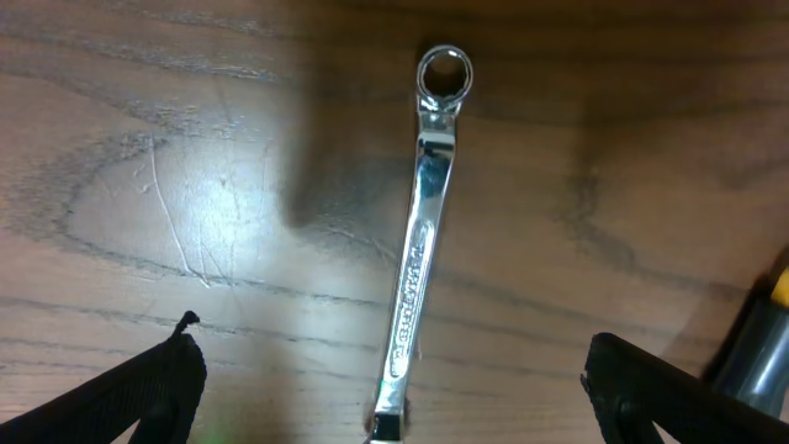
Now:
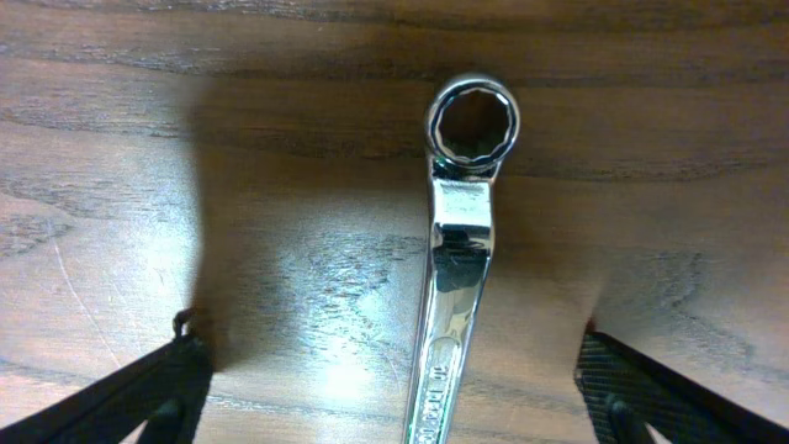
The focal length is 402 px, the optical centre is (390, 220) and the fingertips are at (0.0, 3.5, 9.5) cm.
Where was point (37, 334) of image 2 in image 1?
[126, 226]
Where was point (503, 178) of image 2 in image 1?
[462, 117]
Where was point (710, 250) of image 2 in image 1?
[601, 178]
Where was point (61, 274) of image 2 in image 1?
[152, 177]
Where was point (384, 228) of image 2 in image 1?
[384, 152]
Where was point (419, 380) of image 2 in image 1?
[404, 259]
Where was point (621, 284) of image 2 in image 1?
[544, 200]
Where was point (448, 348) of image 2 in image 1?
[424, 230]
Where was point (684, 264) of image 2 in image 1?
[585, 188]
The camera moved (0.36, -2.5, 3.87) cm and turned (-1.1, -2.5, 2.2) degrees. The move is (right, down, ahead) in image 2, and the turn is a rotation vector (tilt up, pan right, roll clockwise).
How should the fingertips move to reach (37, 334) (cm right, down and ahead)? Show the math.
In image 1: (126, 226)
Lens distortion: small
With the camera's turn undone = (126, 226) rotated by (1.1, 2.5, -2.2) degrees = (151, 228)
Disparity in x = 151 - 37 = 114 px
Pixels from centre = 151 - 390 = -239 px
Depth = (focal length * move right - pixels from centre * move ahead) / disparity = (402 * 0.36 - (-239) * 3.87) / 114 = (144.72 - (-924.93)) / 114 = 1069.65 / 114 = 9.4 cm
Right of the camera: about -8.4 cm
Down from the camera: about 2.7 cm
Offset = (right, down, depth) - fingertips = (-8.4, 2.7, 9.4) - (0.0, 3.5, 9.5) = (-8.4, -0.8, -0.1) cm
Is that point where the fingertips would close? no
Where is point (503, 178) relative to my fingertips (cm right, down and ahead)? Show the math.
In image 1: (462, 117)
Lens distortion: small
With the camera's turn undone = (462, 117) rotated by (1.1, 2.5, -2.2) degrees = (476, 105)
Disparity in y = 105 - 178 = -73 px
Pixels from centre = 105 - 220 = -115 px
Depth = (focal length * move down - pixels from centre * move ahead) / disparity = (402 * (-2.5) - (-115) * 3.87) / (-73) = (-1005 - (-445.05)) / (-73) = -559.95 / (-73) = 7.7 cm
Right of the camera = (x - centre x) * depth / focal length = (503 - 390) * 7.7 / 402 = 2.2 cm
Down from the camera = (y - centre y) * depth / focal length = (178 - 220) * 7.7 / 402 = -0.8 cm
Offset = (right, down, depth) - fingertips = (2.2, -0.8, 7.7) - (0.0, 3.5, 9.5) = (2.2, -4.3, -1.8) cm
Is that point where the fingertips would close? no
